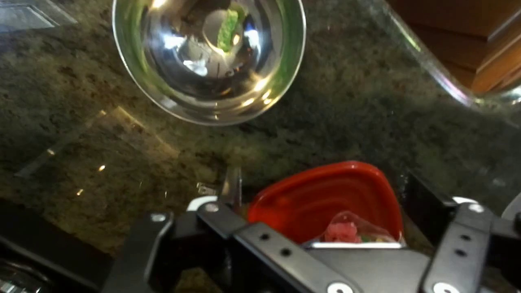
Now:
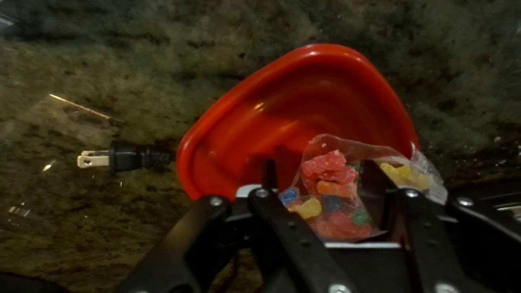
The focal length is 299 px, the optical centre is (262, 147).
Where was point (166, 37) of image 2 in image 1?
[275, 134]
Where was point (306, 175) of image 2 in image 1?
[329, 233]
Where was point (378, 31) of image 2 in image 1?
[395, 162]
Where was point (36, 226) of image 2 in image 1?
[131, 218]
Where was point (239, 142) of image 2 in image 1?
[293, 202]
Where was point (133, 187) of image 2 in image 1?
hidden
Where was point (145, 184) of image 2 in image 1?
hidden
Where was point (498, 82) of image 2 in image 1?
hidden
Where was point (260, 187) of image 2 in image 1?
on the gripper
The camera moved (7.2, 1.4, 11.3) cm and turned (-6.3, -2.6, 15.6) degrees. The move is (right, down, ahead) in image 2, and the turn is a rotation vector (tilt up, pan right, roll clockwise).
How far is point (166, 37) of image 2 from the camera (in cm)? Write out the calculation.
In image 1: (275, 134)
Lens distortion: small
Without the rotation = (275, 134) rotated by (6.3, 2.6, -15.6) degrees = (280, 96)
Shift in x = 280 − 166 = 114 px
Pixels from centre = 280 − 262 = 18 px
Depth = (focal length × move right − pixels from centre × move ahead) ÷ shift = (299 × 7.2 − 18 × 11.3) ÷ 114 = (2152.8 − 203.4) ÷ 114 = 1949.4 ÷ 114 = 17.1 cm
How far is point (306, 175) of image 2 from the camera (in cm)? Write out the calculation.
In image 1: (329, 233)
Lens distortion: small
Without the rotation = (329, 233) rotated by (6.3, 2.6, -15.6) degrees = (358, 177)
Shift in x = 358 − 306 = 52 px
Pixels from centre = 358 − 262 = 96 px
Depth = (focal length × move right − pixels from centre × move ahead) ÷ shift = (299 × 7.2 − 96 × 11.3) ÷ 52 = (2152.8 − 1084.8) ÷ 52 = 1068 ÷ 52 = 20.5 cm
